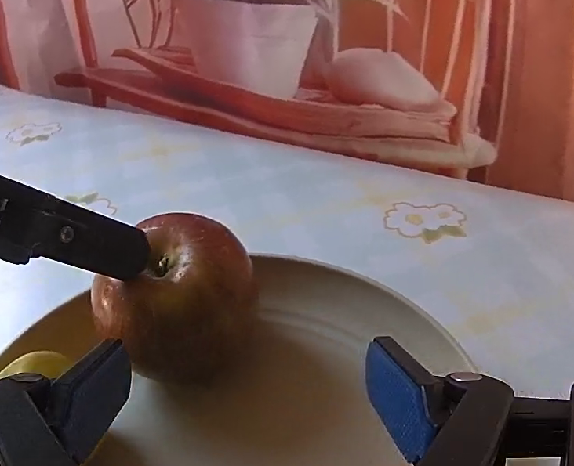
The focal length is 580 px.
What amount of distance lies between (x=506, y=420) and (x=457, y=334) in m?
0.17

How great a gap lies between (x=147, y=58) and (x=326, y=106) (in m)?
0.19

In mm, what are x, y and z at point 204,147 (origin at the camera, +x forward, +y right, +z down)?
(392, -56, -58)

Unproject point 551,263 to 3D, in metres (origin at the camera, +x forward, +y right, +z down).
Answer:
(0.280, 0.136, 0.016)

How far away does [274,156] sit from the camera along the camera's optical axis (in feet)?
1.25

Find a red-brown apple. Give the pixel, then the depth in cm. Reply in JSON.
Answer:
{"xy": [189, 298], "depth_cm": 20.0}

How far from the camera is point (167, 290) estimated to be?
200mm

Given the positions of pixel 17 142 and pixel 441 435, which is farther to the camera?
pixel 17 142

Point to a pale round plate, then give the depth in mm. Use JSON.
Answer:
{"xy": [352, 290], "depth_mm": 240}

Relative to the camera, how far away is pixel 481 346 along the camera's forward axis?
0.24m

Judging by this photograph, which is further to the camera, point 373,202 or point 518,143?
point 518,143

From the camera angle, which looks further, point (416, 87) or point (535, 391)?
point (416, 87)

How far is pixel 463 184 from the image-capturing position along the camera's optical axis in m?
0.35

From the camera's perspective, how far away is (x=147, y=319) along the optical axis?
0.20m

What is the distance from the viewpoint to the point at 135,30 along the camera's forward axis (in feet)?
1.72

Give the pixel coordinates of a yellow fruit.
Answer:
[36, 360]

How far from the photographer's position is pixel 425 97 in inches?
16.96

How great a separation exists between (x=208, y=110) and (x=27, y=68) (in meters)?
0.25

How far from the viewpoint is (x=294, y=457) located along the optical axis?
0.20 metres

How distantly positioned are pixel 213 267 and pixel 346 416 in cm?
7.5
